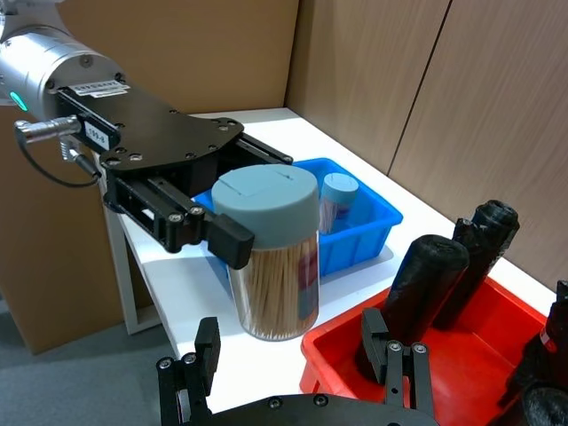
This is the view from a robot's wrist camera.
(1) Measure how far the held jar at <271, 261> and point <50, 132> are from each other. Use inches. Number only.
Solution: 5.2
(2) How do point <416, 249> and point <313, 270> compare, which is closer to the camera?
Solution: point <313, 270>
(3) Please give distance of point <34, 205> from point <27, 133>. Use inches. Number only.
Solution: 26.6
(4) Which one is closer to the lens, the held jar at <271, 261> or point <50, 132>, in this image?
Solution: held jar at <271, 261>
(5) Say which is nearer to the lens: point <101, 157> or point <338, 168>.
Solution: point <101, 157>
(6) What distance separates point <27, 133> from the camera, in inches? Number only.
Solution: 6.7
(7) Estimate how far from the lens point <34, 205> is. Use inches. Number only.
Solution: 28.4
